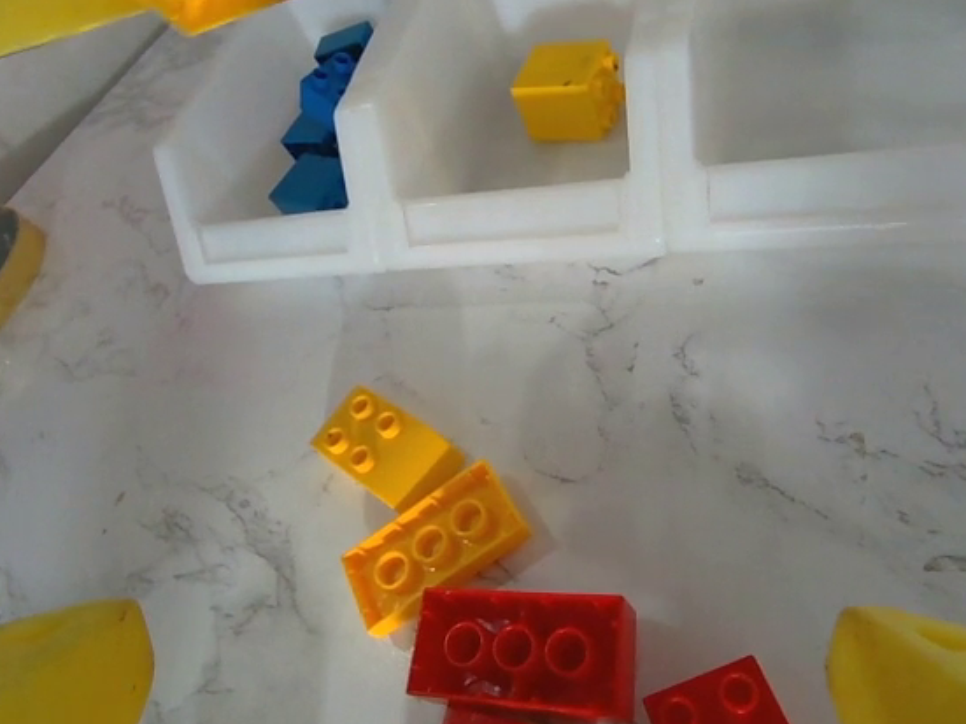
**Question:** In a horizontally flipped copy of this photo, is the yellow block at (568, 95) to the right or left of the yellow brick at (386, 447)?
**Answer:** Left

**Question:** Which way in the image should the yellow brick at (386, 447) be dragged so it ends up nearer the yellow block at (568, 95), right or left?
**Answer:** Right

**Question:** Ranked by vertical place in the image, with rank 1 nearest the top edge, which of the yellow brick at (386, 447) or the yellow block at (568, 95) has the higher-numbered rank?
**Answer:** The yellow brick

